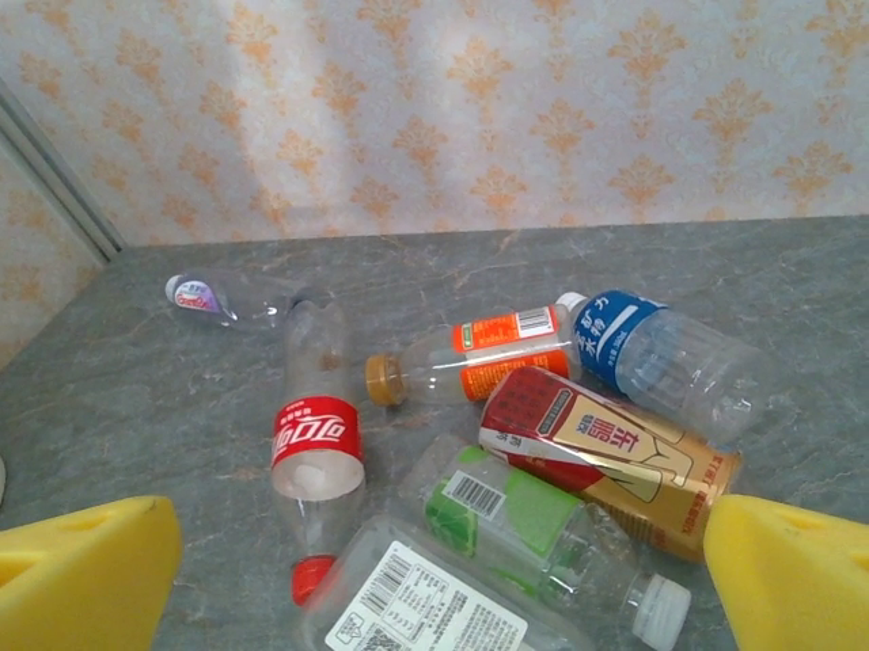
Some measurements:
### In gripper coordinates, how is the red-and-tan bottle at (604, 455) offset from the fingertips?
right 8.9 centimeters, down 11.9 centimeters and forward 15.9 centimeters

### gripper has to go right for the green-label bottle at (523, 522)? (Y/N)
Y

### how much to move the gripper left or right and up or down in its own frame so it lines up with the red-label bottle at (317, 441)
left 8.0 centimeters and down 14.9 centimeters

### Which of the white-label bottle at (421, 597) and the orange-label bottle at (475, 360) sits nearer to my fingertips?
the white-label bottle

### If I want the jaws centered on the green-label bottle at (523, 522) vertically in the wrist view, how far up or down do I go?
down 14.5 centimeters

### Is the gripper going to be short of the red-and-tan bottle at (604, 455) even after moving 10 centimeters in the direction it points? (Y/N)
Y

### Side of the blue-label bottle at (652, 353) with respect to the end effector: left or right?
right

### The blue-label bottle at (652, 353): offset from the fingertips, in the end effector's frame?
right 13.4 centimeters, down 9.2 centimeters and forward 22.3 centimeters

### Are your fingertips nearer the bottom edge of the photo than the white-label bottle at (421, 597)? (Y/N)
N

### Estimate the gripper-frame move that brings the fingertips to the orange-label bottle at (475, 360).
right 2.5 centimeters, down 11.6 centimeters and forward 25.6 centimeters

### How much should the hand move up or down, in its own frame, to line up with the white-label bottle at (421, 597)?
down 17.3 centimeters

